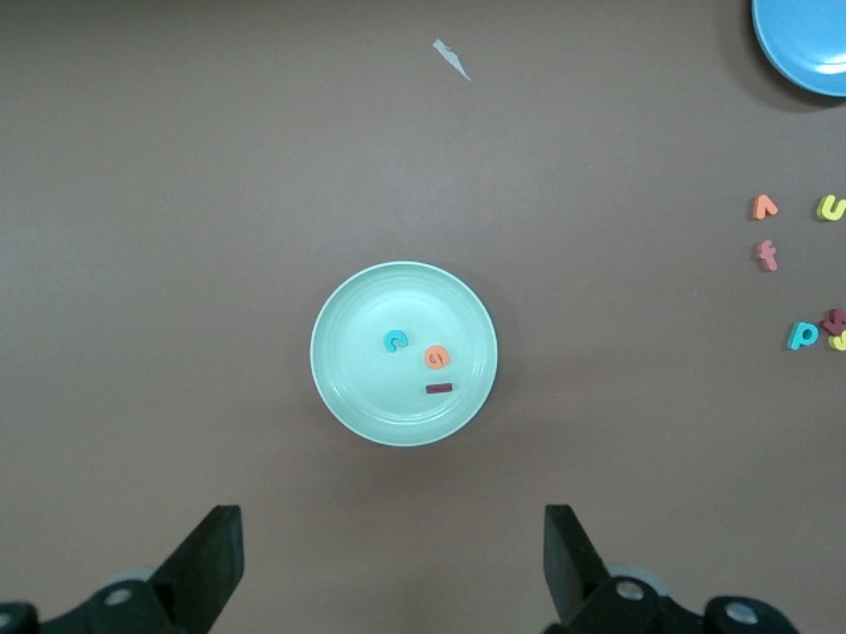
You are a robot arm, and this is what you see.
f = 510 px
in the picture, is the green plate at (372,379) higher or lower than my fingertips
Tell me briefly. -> In the picture, the green plate at (372,379) appears higher than the fingertips.
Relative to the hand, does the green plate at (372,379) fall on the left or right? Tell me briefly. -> My answer: left.
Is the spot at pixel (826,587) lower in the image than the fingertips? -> Yes.
